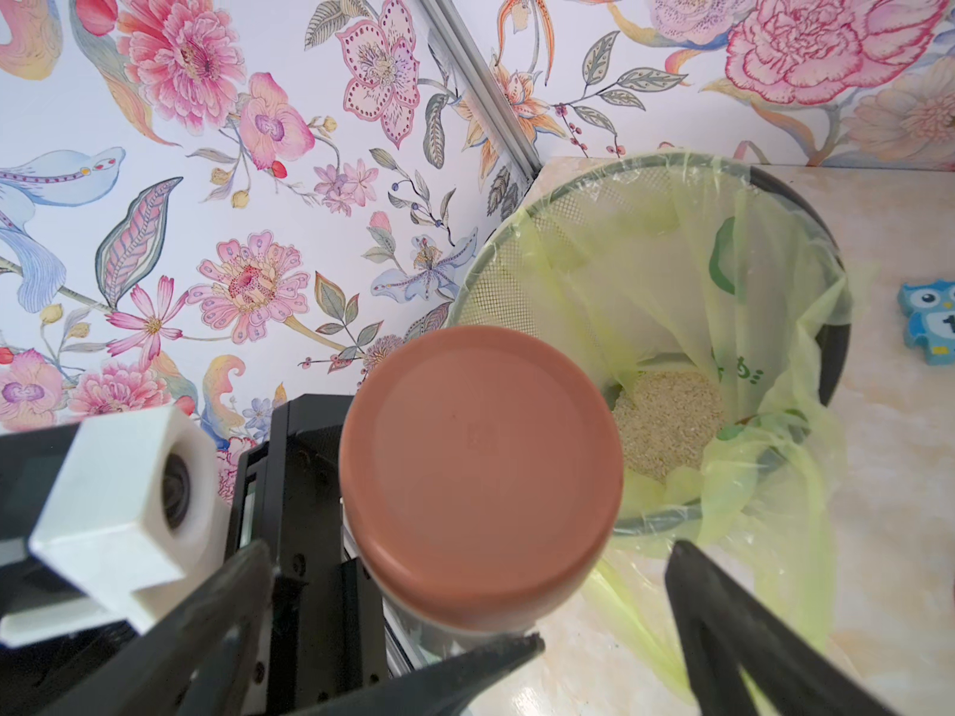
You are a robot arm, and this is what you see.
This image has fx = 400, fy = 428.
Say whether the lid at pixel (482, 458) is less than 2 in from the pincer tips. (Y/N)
Y
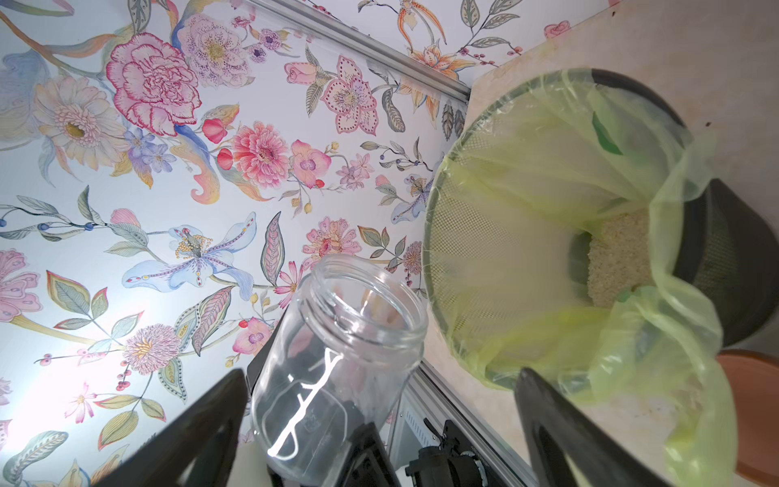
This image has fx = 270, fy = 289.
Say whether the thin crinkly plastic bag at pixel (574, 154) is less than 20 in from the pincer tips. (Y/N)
Y
